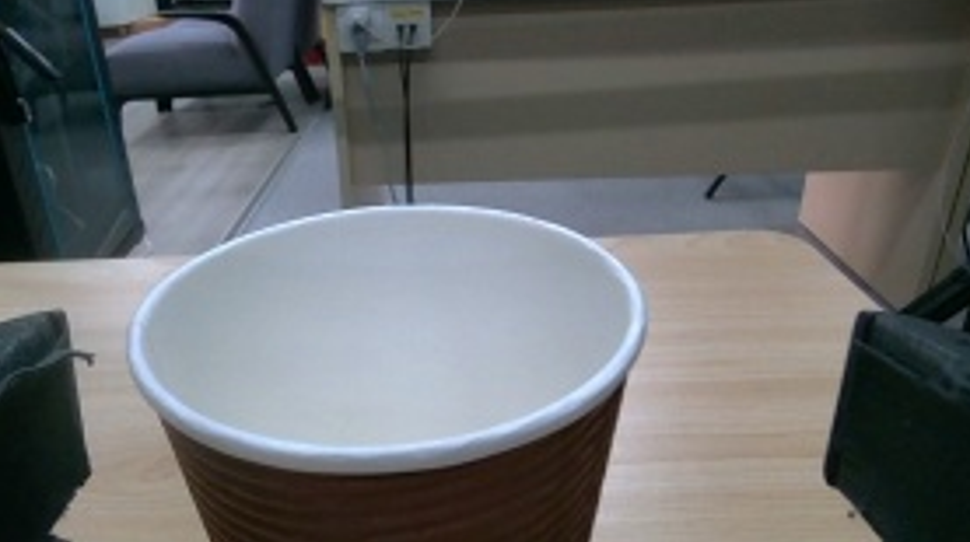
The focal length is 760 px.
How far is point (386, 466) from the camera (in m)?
0.096
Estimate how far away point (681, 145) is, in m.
1.449
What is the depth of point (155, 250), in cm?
214.4
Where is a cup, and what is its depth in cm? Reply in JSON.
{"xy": [383, 354], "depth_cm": 17.8}
